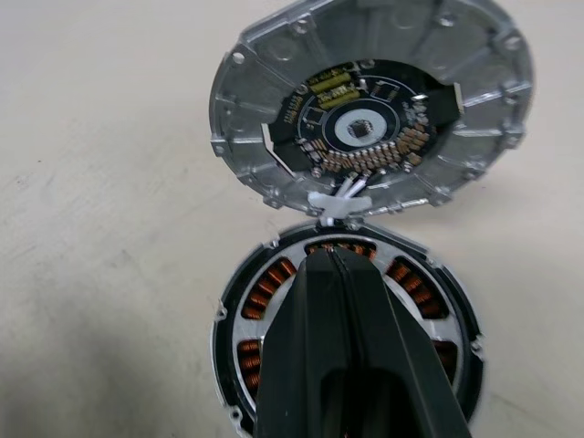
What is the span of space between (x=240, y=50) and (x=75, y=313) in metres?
0.133

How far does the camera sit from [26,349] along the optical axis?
0.147m

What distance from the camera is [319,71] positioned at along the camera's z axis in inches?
3.74

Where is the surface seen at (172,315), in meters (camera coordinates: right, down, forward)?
(-0.049, 0.040, 0.152)

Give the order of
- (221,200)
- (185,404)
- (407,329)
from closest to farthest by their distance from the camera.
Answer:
(407,329) → (185,404) → (221,200)

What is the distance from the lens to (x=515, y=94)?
0.305 feet

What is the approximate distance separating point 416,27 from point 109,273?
6.10 inches

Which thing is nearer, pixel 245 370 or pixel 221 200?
pixel 245 370

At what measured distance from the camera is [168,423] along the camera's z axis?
0.424ft

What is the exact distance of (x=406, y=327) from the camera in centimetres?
6.5

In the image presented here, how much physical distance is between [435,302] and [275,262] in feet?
0.167

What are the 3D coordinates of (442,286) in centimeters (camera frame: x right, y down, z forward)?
(4.7, 2.0, 10.9)

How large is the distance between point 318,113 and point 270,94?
0.016 m

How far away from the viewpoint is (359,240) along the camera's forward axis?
117 millimetres

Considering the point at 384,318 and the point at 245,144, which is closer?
the point at 384,318

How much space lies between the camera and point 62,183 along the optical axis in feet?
0.644

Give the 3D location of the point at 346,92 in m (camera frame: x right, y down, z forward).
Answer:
(0.017, -0.036, 0.103)

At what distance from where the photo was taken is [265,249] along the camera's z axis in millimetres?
120

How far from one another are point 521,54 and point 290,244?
79 millimetres

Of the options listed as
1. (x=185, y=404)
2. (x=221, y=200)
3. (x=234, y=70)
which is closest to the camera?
(x=234, y=70)

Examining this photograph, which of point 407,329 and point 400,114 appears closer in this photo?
point 407,329

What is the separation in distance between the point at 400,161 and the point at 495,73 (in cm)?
3.6

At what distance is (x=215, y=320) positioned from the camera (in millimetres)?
115
